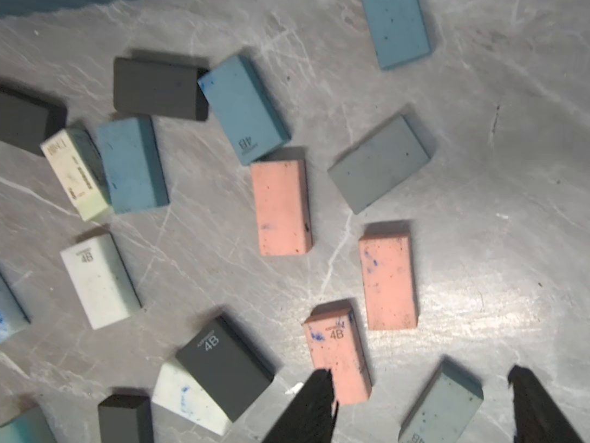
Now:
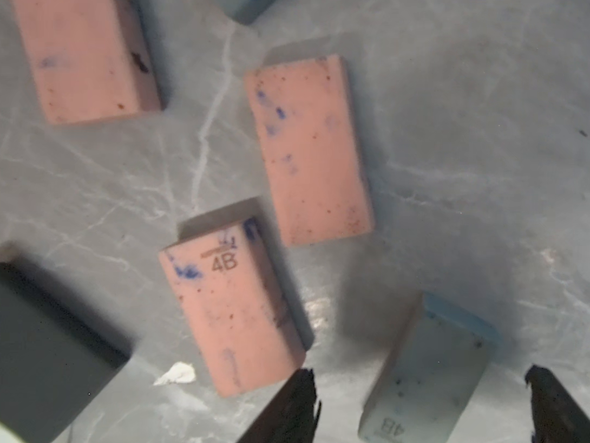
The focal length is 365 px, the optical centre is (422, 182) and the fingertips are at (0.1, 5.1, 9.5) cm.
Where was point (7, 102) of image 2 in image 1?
[235, 235]
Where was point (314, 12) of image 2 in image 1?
[395, 206]
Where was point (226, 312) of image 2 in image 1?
[334, 361]
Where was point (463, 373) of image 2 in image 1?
[461, 414]
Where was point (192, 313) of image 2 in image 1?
[317, 359]
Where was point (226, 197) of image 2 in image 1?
[337, 295]
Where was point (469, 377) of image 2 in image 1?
[464, 416]
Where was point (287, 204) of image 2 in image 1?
[373, 308]
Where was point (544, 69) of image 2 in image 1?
[518, 247]
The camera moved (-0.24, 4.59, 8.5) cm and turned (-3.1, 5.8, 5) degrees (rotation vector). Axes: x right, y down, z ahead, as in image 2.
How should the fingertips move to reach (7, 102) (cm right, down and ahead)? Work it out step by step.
Match in image 1: (235, 235)
Lens distortion: small
Without the rotation = (235, 235) rotated by (3.1, -5.8, -5) degrees = (192, 236)
Parallax in x = 192 - 7 = 185 px
Pixels from centre = 192 - 422 = -230 px
Depth = (focal length × move right - pixels from centre × move ahead) / parallax = (365 × (-0.24) - (-230) × 8.5) / 185 = (-87.6 - (-1955)) / 185 = 1867.4 / 185 = 10.1 cm
Right of the camera ≈ -11.5 cm
Down from the camera ≈ -2.0 cm
Offset = (right, down, depth) - fingertips = (-11.5, -2.0, 10.1) - (0.1, 5.1, 9.5) = (-11.6, -7.1, 0.6) cm
Would closing now pinch that exact spot? no
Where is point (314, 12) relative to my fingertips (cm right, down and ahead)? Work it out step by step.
Match in image 1: (395, 206)
Lens distortion: small, but non-square pixels can throw off triangulation
Estimated depth ≈ 9.7 cm
Right of the camera ≈ -2.9 cm
Down from the camera ≈ -4.2 cm
Offset = (right, down, depth) - fingertips = (-2.9, -4.2, 9.7) - (0.1, 5.1, 9.5) = (-3.0, -9.3, 0.2) cm
Would closing now pinch that exact spot? no
